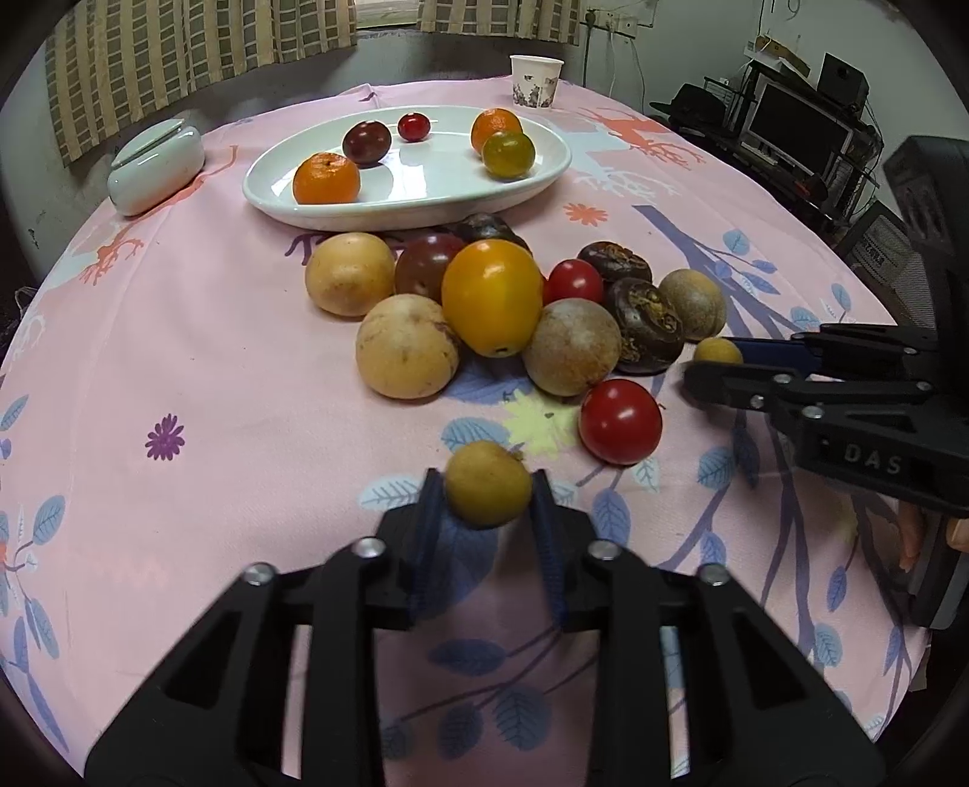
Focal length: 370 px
The nearer to the camera, of the pink tablecloth near (182,339) and the big yellow tomato near (492,297), is the big yellow tomato.
Measured point to point, the big yellow tomato near (492,297) and the pink tablecloth near (182,339) are 176mm apart.
The physical width of the big yellow tomato near (492,297) comes out to 36mm.
Edge to edge, the small yellow-brown fruit near (488,483) spans 27mm.
The red tomato near (619,421) is at a depth of 121mm.
